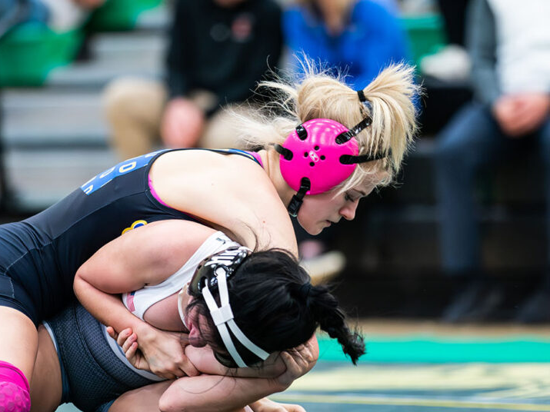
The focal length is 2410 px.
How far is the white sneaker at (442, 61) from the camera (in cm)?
1280.5
